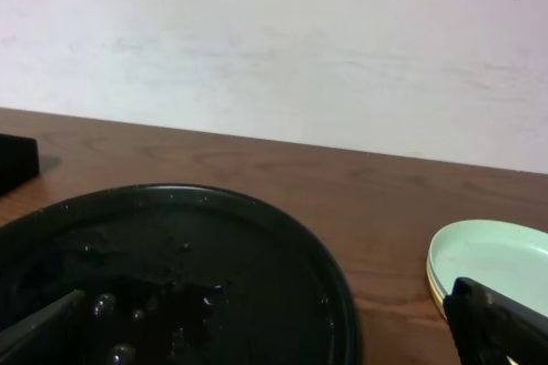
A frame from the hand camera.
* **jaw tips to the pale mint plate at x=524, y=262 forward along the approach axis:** 22.4 centimetres.
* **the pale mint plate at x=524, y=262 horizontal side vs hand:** Right.
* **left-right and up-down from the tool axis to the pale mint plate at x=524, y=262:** 26.4 centimetres to the right, then 15.1 centimetres down.
